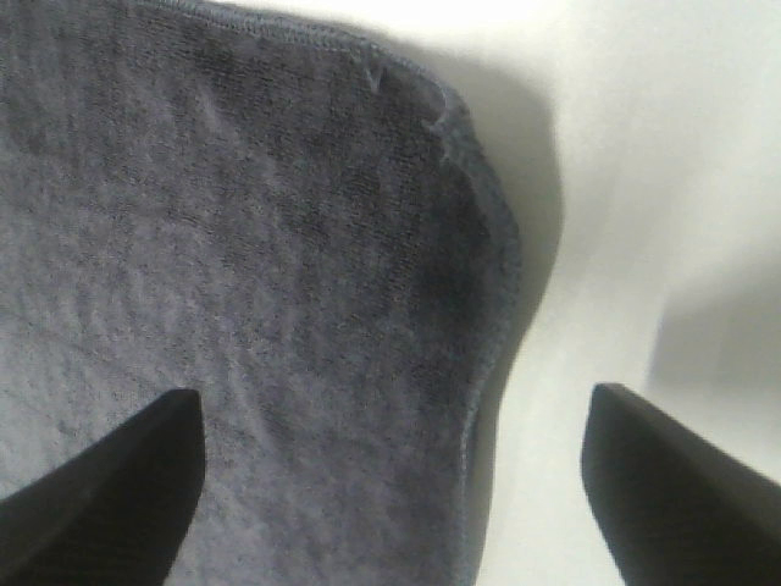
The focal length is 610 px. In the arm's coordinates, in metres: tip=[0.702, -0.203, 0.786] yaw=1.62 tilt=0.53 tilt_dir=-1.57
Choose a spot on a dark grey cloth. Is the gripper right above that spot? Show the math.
Dark grey cloth: at (256, 216)
Spot straight below the gripper: (468, 351)
Error right in the image: about -0.074 m
Error up in the image: about 0.024 m
Image right, in the arm's axes = (cos(yaw), sin(yaw)) = (cos(1.62), sin(1.62)) = (-0.049, 0.999)
Image up, in the arm's axes = (-sin(yaw), cos(yaw)) = (-0.999, -0.049)
Move = error right * image right + error up * image up = -0.074 * (-0.049, 0.999) + 0.024 * (-0.999, -0.049) = (-0.020, -0.075) m
Target = tip + move = (0.702, -0.203) + (-0.020, -0.075) = (0.682, -0.278) m
Distance to move = sqrt((-0.020)^2 + (-0.075)^2) = 0.078 m
Lined up (within 0.02 m)? 0.078 >= 0.02, so no
